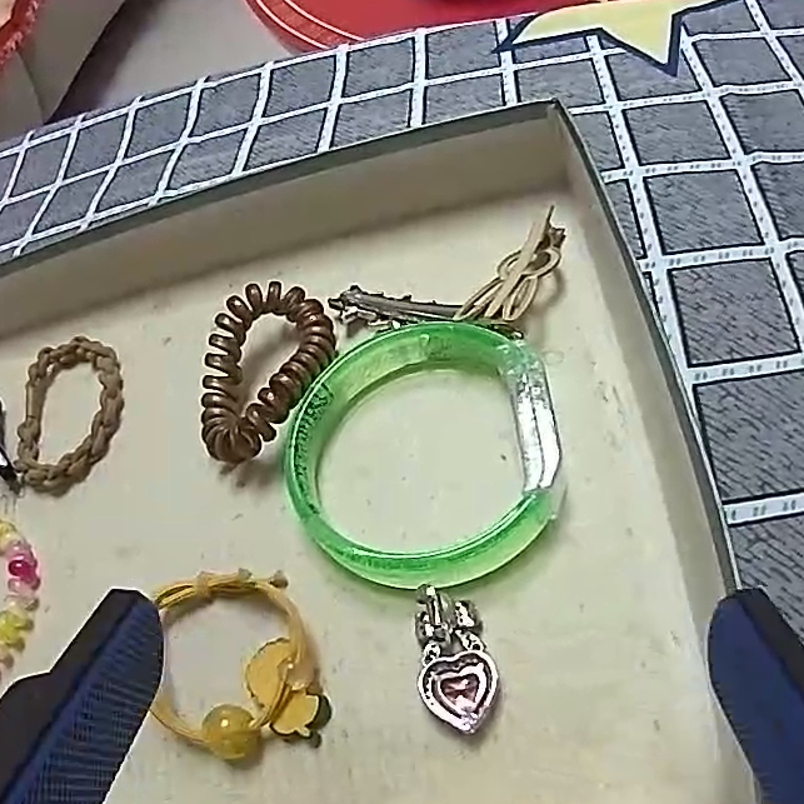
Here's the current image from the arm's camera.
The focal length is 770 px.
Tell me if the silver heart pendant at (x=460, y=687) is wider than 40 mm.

Nope.

